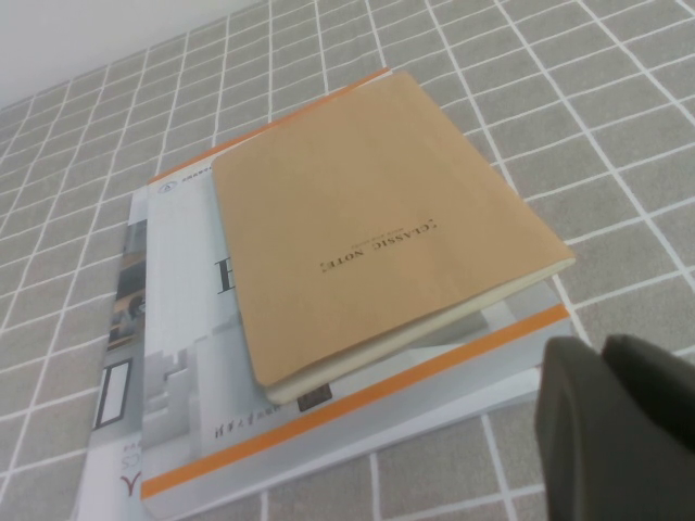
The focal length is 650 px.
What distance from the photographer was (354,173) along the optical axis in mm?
377

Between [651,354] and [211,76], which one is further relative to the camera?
[211,76]

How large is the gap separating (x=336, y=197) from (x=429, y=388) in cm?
13.8

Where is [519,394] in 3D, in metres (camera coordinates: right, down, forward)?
(0.073, 0.051, 0.266)

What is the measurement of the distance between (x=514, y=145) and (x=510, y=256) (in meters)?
0.126

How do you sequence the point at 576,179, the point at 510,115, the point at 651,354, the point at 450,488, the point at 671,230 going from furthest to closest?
the point at 510,115
the point at 576,179
the point at 671,230
the point at 450,488
the point at 651,354

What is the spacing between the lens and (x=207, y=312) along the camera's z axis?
0.349m

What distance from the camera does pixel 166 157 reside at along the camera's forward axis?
0.540 m

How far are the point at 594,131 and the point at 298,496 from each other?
0.824 feet

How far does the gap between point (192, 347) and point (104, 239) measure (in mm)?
190

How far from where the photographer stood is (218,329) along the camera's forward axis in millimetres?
336

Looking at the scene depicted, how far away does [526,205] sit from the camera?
0.311 metres

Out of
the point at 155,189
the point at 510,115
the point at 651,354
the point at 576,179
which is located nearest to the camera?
the point at 651,354

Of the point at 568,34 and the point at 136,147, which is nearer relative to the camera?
the point at 568,34

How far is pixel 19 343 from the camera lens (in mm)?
432

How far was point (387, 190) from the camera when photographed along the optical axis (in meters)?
0.352

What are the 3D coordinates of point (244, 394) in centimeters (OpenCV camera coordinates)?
(-4.2, 5.7, 29.7)

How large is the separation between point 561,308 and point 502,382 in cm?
3.8

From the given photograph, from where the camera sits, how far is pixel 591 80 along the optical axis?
1.314 ft

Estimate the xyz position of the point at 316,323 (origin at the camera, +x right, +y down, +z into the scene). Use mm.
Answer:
(-10, 25, 297)

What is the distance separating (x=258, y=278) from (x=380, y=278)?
0.069m

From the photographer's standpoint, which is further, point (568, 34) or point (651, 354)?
point (568, 34)

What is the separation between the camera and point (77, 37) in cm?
72.3
